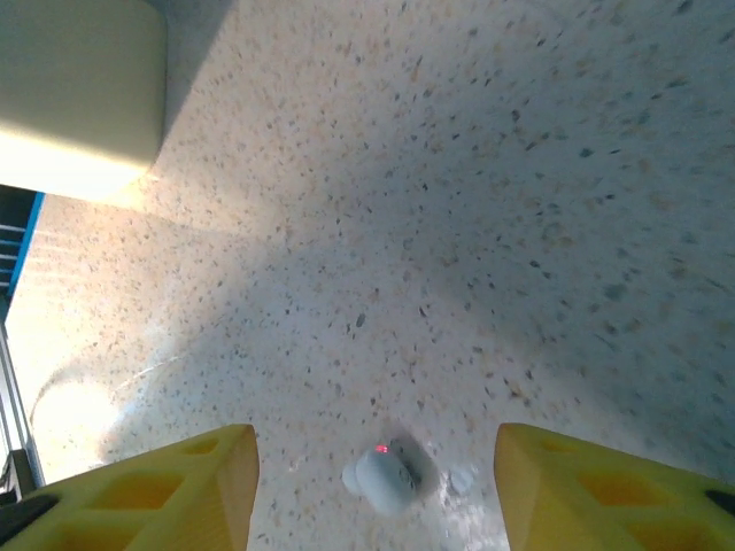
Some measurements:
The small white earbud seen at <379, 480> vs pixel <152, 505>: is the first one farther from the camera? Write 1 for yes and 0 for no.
1
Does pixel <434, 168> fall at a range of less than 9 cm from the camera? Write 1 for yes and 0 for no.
0
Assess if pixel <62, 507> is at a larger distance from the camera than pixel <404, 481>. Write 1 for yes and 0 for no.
0
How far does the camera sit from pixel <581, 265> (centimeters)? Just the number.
12.1
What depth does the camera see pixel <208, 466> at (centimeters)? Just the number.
7.2
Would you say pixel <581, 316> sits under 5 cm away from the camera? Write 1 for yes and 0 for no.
0
